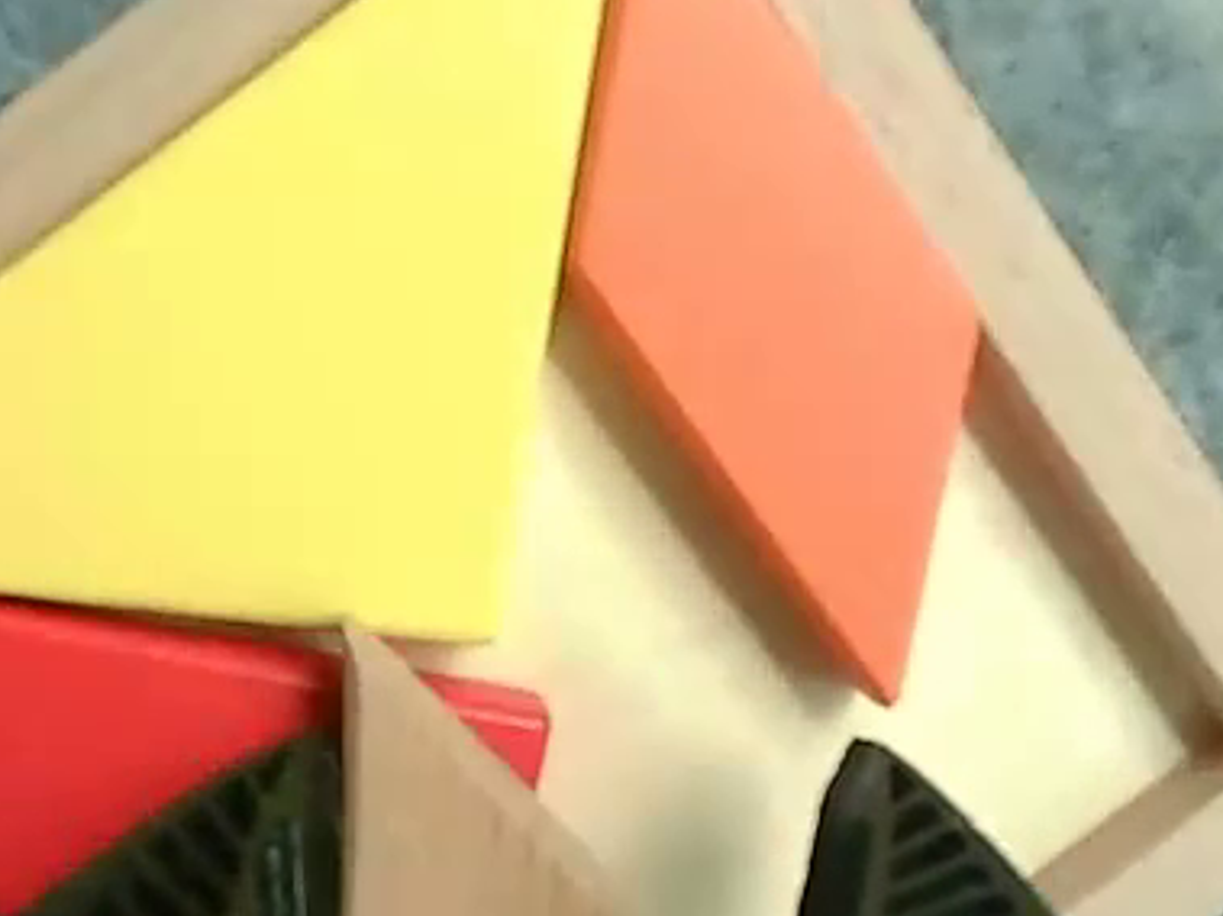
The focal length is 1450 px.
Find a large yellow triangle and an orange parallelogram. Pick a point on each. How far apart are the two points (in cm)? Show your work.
Large yellow triangle: pixel (250, 349), depth: about 11.8 cm
Orange parallelogram: pixel (763, 266), depth: about 12.1 cm
Gap in the image plane: about 4.3 cm
Depth gap = 12.1 - 11.8 = 0.3 cm
Distance = sqrt(gap in the image plane^2 + depth gap^2) = sqrt(4.3^2 + 0.3^2) = 4.3 cm
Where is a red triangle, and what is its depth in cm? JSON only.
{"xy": [24, 717], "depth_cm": 12.0}
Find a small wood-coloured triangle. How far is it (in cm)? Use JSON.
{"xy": [456, 911], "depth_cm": 11.9}
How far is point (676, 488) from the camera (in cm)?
13.1
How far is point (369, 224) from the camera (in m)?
0.117
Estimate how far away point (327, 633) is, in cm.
12.6
